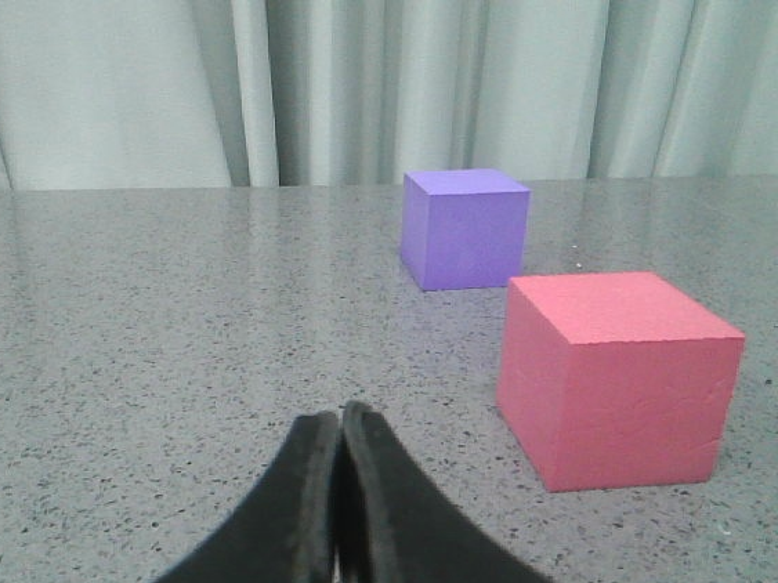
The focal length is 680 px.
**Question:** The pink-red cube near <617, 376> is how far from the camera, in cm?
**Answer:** 22.3

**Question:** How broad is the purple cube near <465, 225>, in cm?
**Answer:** 8.1

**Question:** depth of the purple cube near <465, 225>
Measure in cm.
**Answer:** 39.4

